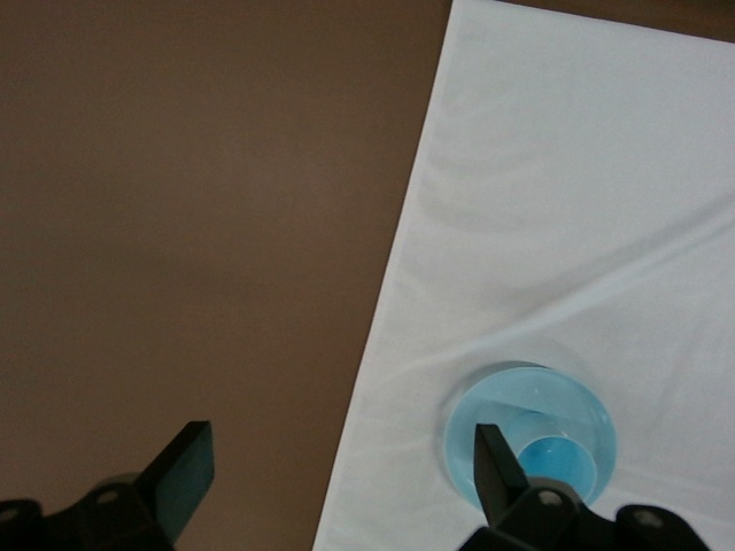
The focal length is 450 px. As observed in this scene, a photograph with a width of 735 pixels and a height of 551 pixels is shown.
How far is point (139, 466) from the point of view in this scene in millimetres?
561

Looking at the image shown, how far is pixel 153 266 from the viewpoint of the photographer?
0.533 metres

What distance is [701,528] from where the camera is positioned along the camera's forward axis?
488 mm

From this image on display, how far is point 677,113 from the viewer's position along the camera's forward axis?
45.0 cm

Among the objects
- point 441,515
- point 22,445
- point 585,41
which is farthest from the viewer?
point 22,445

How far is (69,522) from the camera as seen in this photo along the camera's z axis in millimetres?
101

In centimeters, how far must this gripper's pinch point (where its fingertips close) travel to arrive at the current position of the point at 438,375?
35.4

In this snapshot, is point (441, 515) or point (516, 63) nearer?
point (516, 63)

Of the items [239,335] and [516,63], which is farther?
[239,335]

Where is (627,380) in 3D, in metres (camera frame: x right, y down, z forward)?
(0.280, 0.109, 0.482)

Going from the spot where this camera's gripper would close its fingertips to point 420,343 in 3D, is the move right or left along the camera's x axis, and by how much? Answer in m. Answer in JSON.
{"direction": "right", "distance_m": 0.067}

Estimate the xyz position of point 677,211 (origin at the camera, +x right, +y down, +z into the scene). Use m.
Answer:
(0.319, -0.072, 0.459)

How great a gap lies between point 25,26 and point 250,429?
54.7 cm

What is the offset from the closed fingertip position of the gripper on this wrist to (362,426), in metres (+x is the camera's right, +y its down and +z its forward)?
(0.000, 0.109, 0.356)

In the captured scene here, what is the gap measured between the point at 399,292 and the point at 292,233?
0.139 metres

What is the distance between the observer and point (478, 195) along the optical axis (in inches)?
18.94

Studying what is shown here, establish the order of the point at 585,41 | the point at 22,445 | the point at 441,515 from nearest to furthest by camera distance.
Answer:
the point at 585,41 → the point at 441,515 → the point at 22,445

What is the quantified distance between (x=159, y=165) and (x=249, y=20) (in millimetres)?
195

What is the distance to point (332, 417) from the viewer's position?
1.719 ft

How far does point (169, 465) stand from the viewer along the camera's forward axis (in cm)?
12.1

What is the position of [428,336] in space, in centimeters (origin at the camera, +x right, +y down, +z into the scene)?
(6.5, 6.3, 50.1)

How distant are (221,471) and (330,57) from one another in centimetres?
50.5

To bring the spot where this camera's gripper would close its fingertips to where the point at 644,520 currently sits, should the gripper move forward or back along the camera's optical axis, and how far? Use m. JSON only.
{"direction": "back", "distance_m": 0.070}

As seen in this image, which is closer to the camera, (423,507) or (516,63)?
(516,63)

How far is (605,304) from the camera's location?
47.7 cm

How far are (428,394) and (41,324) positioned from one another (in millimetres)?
490

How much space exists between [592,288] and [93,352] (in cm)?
59.6
